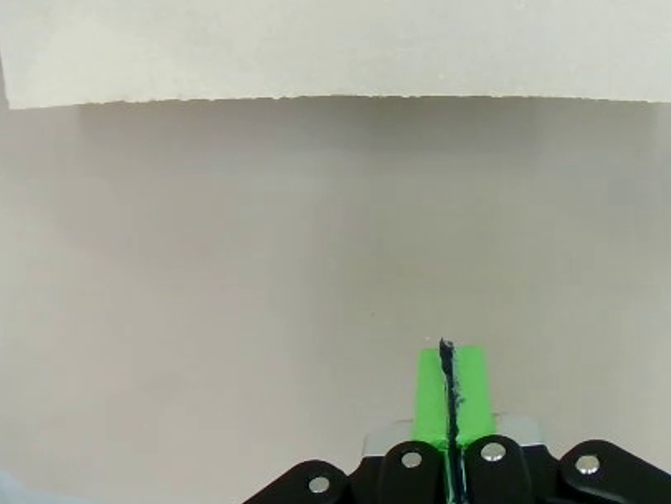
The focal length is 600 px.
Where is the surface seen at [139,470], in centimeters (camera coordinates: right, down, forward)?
(-16.3, 17.9, 45.3)

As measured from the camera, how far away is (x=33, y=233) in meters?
0.385

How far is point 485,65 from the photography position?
0.204m

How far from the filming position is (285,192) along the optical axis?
35.7cm

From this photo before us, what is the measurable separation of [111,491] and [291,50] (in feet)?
1.385

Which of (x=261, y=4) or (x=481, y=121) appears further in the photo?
(x=481, y=121)

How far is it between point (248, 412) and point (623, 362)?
0.267m

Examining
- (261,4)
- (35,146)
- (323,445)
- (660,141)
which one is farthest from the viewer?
(323,445)

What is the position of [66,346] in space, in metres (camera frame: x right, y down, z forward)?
(-0.202, 0.072, 0.415)

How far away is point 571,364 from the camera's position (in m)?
0.382

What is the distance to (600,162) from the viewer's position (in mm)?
332

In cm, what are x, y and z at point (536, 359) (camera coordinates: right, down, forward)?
(13.4, 7.4, 38.2)

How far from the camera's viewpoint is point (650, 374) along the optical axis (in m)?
0.381

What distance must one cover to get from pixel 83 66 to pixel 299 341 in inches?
9.11

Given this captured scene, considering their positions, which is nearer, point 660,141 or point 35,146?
point 660,141

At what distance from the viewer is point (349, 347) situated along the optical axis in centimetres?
39.1

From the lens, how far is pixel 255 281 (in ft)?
1.246

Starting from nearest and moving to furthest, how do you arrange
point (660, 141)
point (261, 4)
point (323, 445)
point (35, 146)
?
point (261, 4) < point (660, 141) < point (35, 146) < point (323, 445)

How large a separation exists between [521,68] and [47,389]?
41.7 centimetres

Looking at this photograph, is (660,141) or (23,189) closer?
(660,141)

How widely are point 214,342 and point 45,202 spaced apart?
0.493 ft

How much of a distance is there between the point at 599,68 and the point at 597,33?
13mm

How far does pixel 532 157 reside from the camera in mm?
335
